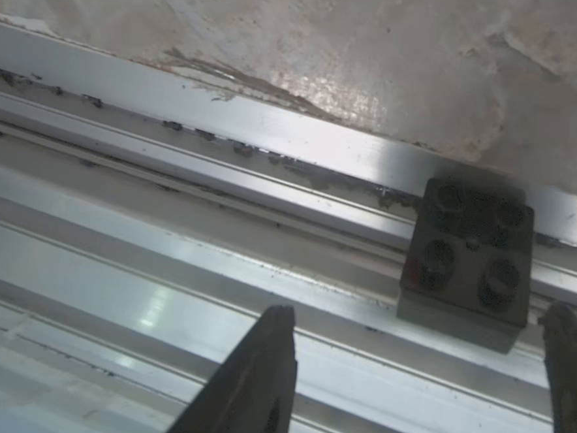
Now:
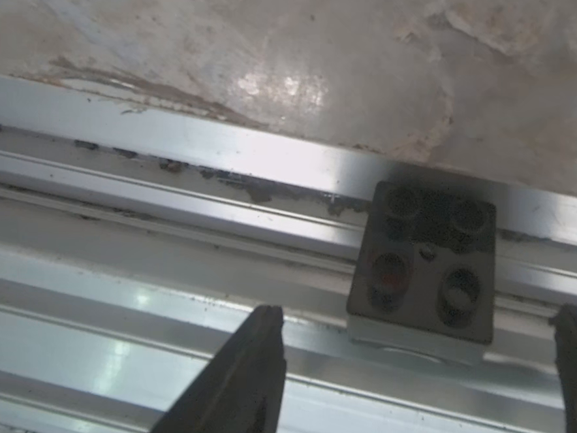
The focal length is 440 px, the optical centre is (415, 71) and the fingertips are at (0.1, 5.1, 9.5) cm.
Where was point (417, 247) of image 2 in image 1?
[463, 238]
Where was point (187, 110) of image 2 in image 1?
[274, 100]
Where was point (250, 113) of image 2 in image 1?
[328, 108]
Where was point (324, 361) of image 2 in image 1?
[372, 333]
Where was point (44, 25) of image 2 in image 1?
[163, 21]
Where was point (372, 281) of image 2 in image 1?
[423, 261]
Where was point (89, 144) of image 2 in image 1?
[176, 125]
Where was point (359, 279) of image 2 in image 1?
[412, 259]
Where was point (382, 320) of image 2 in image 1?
[430, 297]
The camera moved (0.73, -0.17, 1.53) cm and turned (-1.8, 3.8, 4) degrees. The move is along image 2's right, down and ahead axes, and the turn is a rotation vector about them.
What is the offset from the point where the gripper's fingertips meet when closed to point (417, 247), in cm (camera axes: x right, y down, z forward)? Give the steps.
In image 1: (463, 238)
Lens distortion: small
Without the rotation = (463, 238) rotated by (1.8, -3.8, -4) degrees = (444, 219)
Parallax in y = 219 - 247 = -28 px
Pixels from centre = 219 - 71 = 148 px
Depth = (focal length * move down - pixels from centre * move ahead) / parallax = (440 * (-0.17) - 148 * 1.53) / (-28) = (-74.8 - 226.44) / (-28) = -301.24 / (-28) = 10.8 cm
Right of the camera ~ 0.1 cm
Down from the camera ~ 4.0 cm
Offset = (right, down, depth) - fingertips = (0.1, 4.0, 10.8) - (0.1, 5.1, 9.5) = (0.0, -1.1, 1.3) cm
Is that point where the fingertips would close? no
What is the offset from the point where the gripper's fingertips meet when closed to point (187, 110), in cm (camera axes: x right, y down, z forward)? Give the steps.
In image 1: (274, 100)
Lens distortion: small
Without the rotation = (274, 100) rotated by (1.8, -3.8, -4) degrees = (243, 98)
Parallax in x = 243 - 187 = 56 px
Pixels from centre = 243 - 415 = -172 px
Depth = (focal length * move right - pixels from centre * move ahead) / parallax = (440 * 0.73 - (-172) * 1.53) / 56 = (321.2 - (-263.16)) / 56 = 584.36 / 56 = 10.4 cm
Right of the camera = (x - centre x) * depth / focal length = (187 - 415) * 10.4 / 440 = -5.4 cm
Down from the camera = (y - centre y) * depth / focal length = (110 - 71) * 10.4 / 440 = 0.9 cm
Offset = (right, down, depth) - fingertips = (-5.4, 0.9, 10.4) - (0.1, 5.1, 9.5) = (-5.5, -4.2, 0.9) cm
Is that point where the fingertips would close? no
